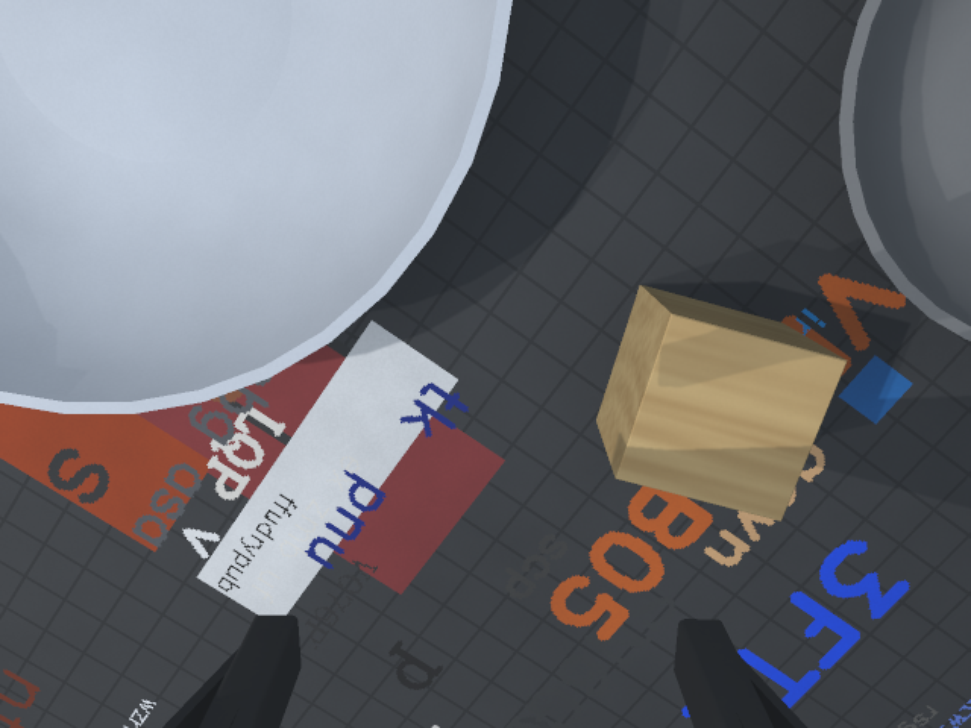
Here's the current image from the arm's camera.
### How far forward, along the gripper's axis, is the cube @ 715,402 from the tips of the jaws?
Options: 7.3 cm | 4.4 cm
7.3 cm

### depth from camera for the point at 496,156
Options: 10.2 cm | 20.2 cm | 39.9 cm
20.2 cm

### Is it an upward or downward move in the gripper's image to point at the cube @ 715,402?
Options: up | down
up

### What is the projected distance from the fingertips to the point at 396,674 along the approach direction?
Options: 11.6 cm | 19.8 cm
11.6 cm

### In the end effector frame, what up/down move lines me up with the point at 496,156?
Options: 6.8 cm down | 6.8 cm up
6.8 cm up

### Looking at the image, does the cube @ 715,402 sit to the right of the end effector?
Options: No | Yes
Yes

